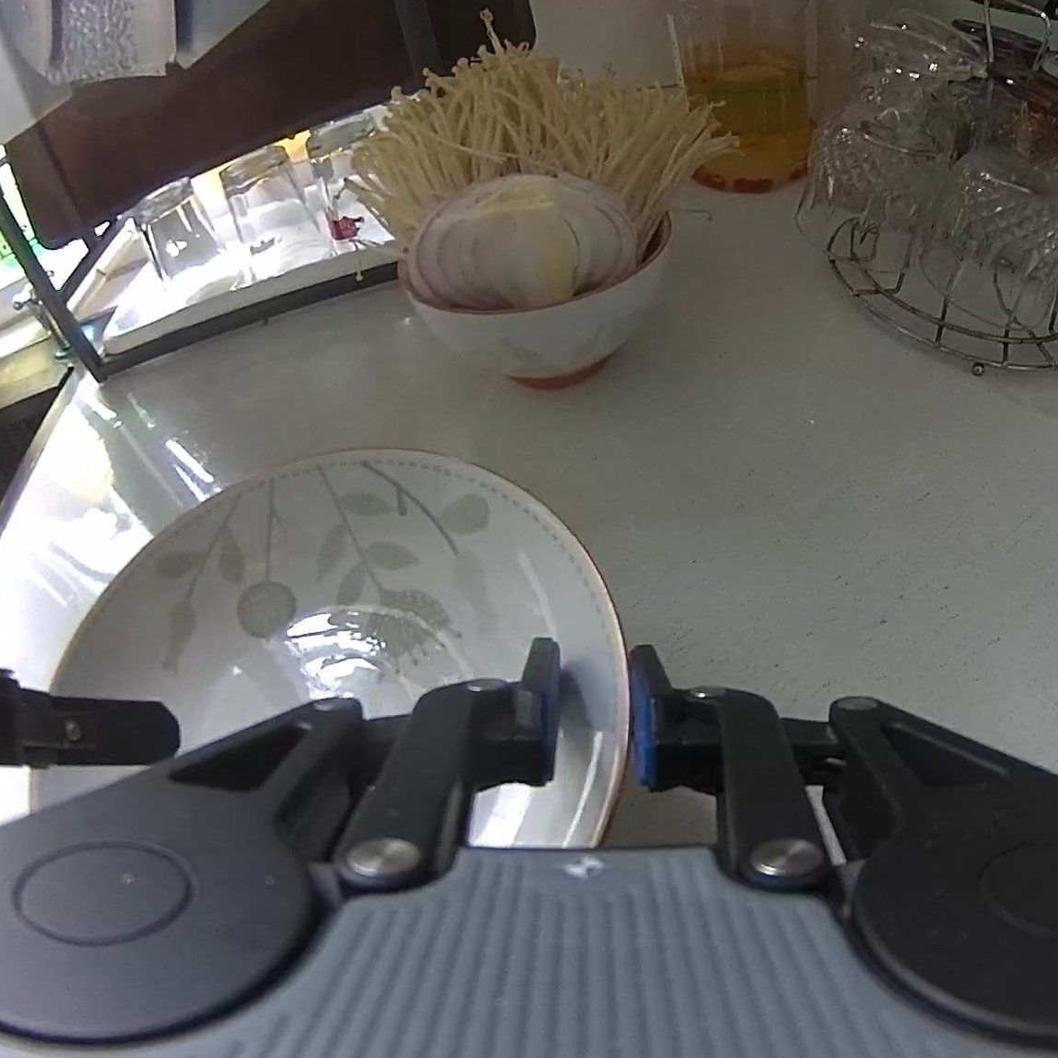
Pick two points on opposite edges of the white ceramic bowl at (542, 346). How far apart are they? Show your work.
Actual size ≈ 8.8 cm
Opposite edges: (441, 340), (657, 292)
Apparent size = √((657 - 441)² + (340 - 292)²) = 221 px
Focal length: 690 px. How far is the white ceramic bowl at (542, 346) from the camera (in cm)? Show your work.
Depth = focal length · actual size / apparent size = 690 · 8.8 / 221 = 27.5 cm
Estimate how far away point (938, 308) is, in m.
0.301
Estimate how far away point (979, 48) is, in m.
0.261
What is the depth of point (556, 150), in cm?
26.9
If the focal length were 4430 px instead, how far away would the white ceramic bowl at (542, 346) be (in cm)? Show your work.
Depth = focal length · actual size / apparent size = 4430 · 8.8 / 221 = 176.4 cm
